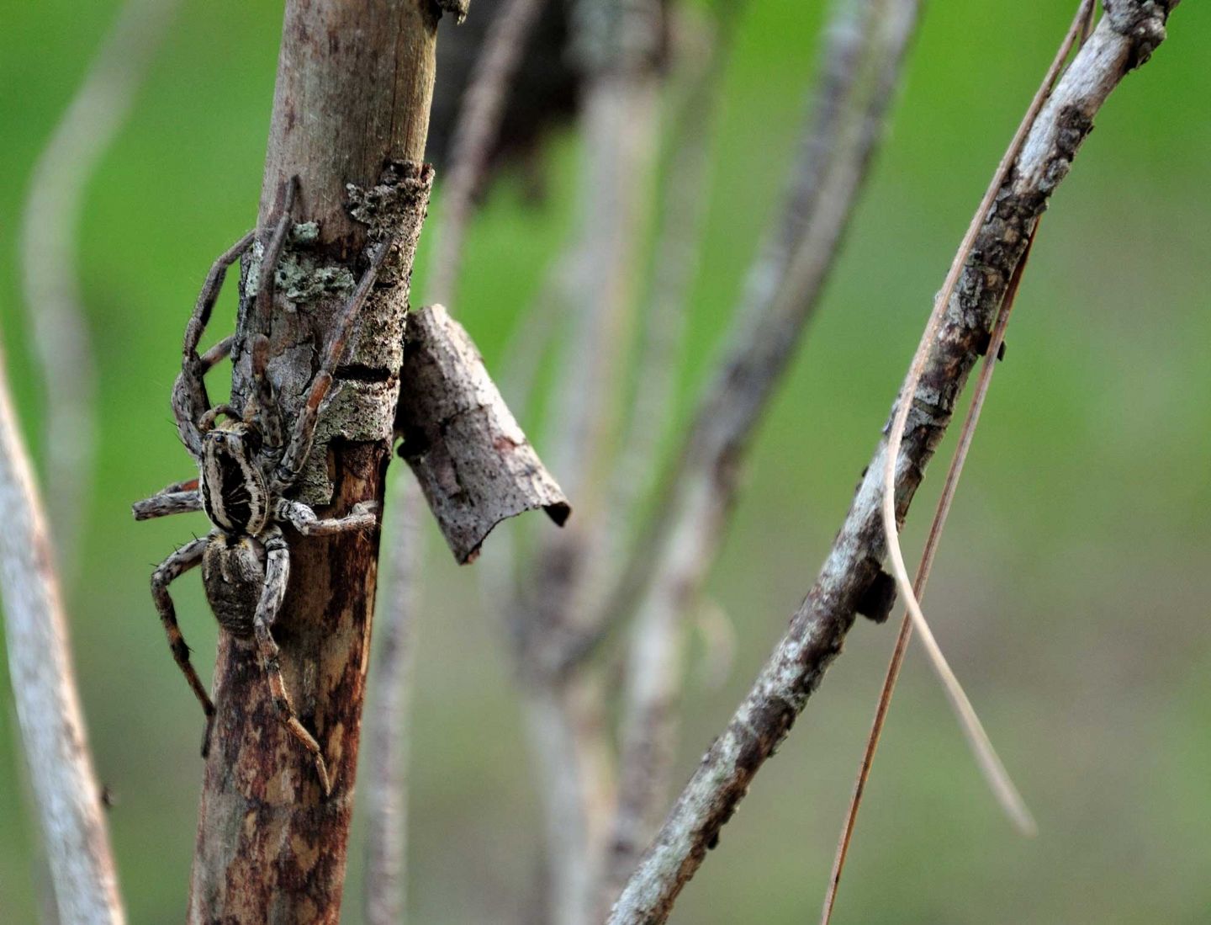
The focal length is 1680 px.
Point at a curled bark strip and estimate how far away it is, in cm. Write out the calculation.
Position in the image: (467, 439)
Edges: (415, 310), (498, 522)
Apparent span = √((498 − 415)² + (522 − 310)²) = 228 px
Actual span ≈ 1.8 cm
Distance = focal length × actual span / apparent span = 1680 × 1.8 / 228 = 13.3 cm
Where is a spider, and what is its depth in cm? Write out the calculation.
Position in the image: (250, 484)
Edges: (206, 751), (288, 183)
Apparent span = √((288 − 206)² + (751 − 183)²) = 574 px
Actual span ≈ 4.6 cm
Distance = focal length × actual span / apparent span = 1680 × 4.6 / 574 = 13.5 cm
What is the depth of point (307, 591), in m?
0.13
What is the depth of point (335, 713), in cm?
12.7
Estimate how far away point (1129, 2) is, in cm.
10.9
